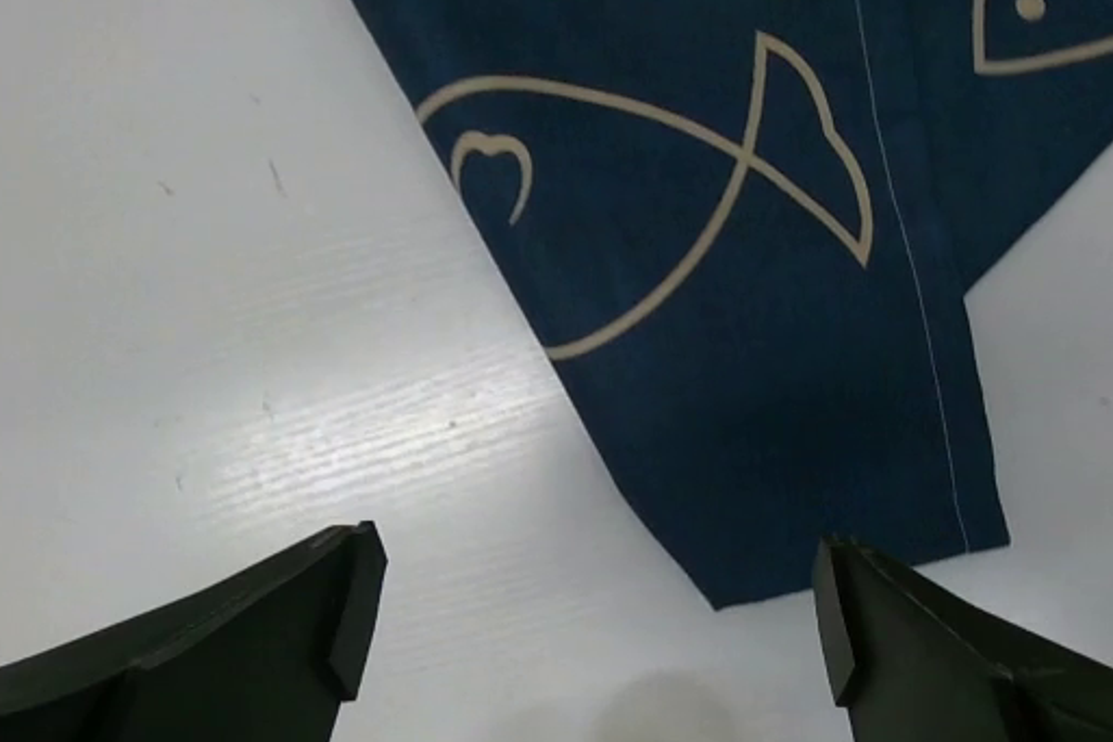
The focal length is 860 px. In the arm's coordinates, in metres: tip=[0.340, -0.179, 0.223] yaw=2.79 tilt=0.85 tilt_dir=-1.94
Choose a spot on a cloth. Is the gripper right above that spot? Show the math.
Cloth: pixel (740, 155)
Spot straight below the gripper: (606, 481)
Offset right in the picture ≈ 0.054 m
Offset up in the picture ≈ 0.133 m
Picture right, in the arm's axes = (cos(yaw), sin(yaw)) = (cos(2.79), sin(2.79)) = (-0.939, 0.344)
Picture up, in the arm's axes = (-sin(yaw), cos(yaw)) = (-0.344, -0.939)
Move = offset right × picture right + offset up × picture up = 0.054 × (-0.939, 0.344) + 0.133 × (-0.344, -0.939) = (-0.096, -0.106) m
Goal = tip + move = (0.340, -0.179) + (-0.096, -0.106) = (0.244, -0.285) m
Length of the move = √((-0.096)² + (-0.106)²) = 0.143 m
Lined up (within 0.02 m)? 0.143 ≥ 0.02, so no
